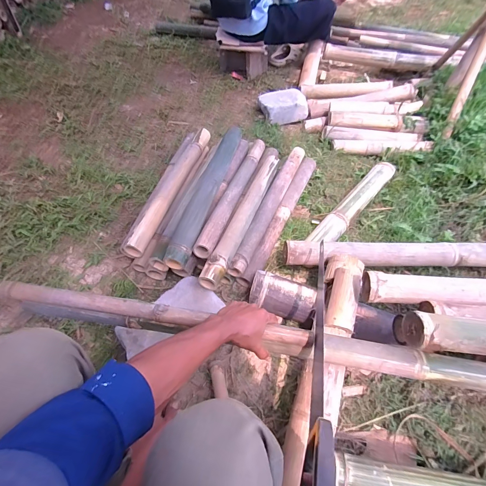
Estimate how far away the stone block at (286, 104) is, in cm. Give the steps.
Edge pixels: (258, 105), (308, 105)
True size ~ 24.4 cm
Size in the image = 308 - 258 = 50 px
Focal length ~ 300 px
Depth = focal length * true size / size in the image = 300 * 24.4 / 50 = 146.4 cm
